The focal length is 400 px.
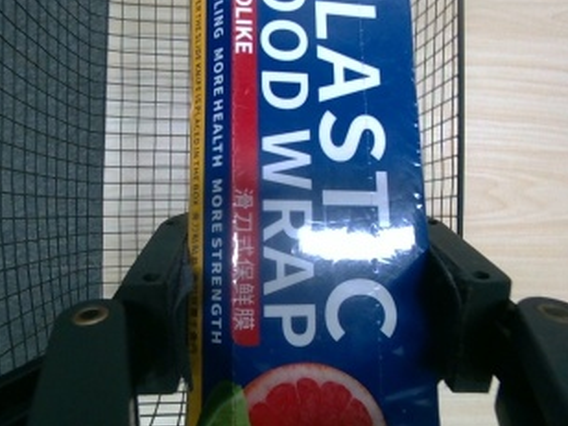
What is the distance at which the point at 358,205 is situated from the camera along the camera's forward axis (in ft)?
0.26

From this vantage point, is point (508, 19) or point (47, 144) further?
point (47, 144)

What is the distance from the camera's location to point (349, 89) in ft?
0.27

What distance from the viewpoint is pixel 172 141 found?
13.73 inches

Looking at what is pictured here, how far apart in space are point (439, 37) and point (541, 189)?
174 mm

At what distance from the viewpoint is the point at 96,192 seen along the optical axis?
0.89m

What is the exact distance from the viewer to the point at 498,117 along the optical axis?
1.279 ft

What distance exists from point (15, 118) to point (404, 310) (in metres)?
1.01

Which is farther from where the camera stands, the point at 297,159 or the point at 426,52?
the point at 426,52

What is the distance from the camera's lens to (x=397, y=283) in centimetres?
7.9

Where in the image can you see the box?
(312, 216)

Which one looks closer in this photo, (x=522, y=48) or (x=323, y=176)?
(x=323, y=176)

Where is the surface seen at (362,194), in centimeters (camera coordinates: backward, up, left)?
(-8.1, 0.4, -1.5)

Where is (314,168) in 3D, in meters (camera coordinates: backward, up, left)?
(-0.079, 0.009, -0.006)

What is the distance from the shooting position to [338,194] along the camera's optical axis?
0.08m

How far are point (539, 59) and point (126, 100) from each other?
1.272 ft

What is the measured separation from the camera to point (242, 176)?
7.5 centimetres

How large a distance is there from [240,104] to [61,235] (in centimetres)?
93.7
